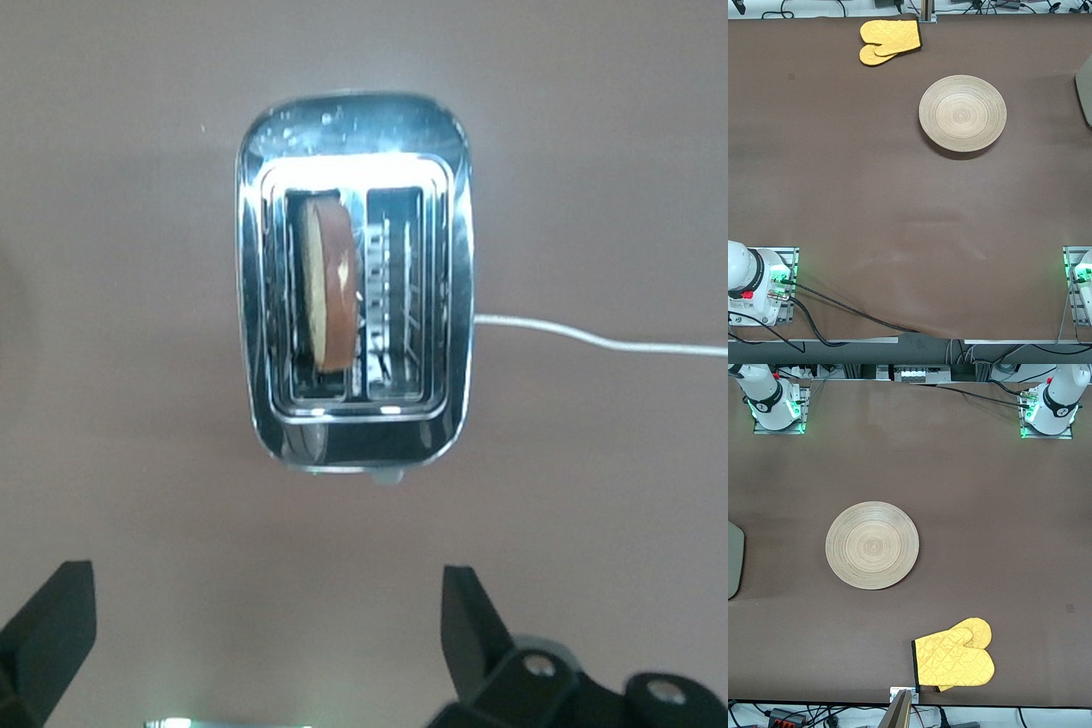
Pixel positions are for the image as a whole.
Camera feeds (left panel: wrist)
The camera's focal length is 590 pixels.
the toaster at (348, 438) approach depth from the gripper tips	24.2 cm
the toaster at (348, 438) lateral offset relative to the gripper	3.7 cm right
